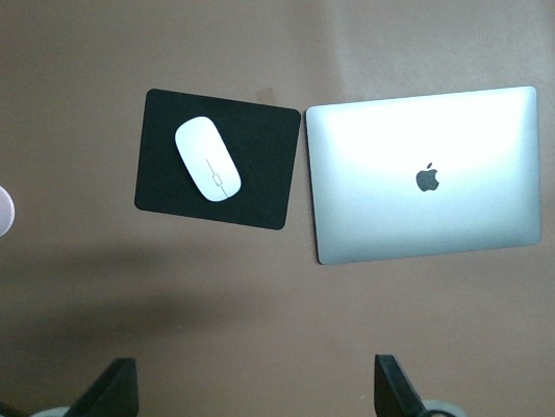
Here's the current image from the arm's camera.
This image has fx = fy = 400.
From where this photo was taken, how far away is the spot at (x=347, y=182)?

Estimated at 536 mm.

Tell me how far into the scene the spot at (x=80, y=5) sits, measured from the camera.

That's 526 mm.

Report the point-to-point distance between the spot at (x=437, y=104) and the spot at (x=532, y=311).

Just about 317 mm.

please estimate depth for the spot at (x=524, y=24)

The spot at (x=524, y=24) sits about 516 mm away.

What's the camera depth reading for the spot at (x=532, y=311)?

554 mm, roughly.

